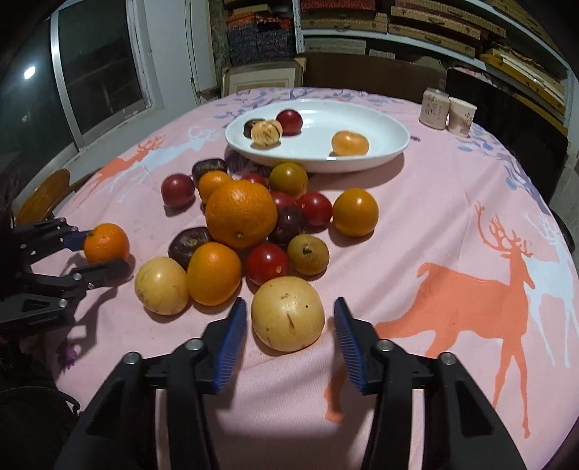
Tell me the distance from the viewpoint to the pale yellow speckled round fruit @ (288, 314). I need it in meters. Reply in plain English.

0.106 m, roughly.

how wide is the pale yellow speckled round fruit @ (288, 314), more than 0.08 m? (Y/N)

N

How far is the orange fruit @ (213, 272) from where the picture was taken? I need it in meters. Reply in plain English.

The depth is 0.125 m.

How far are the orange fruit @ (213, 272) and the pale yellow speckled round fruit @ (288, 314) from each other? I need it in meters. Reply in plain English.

Roughly 0.051 m in a straight line.

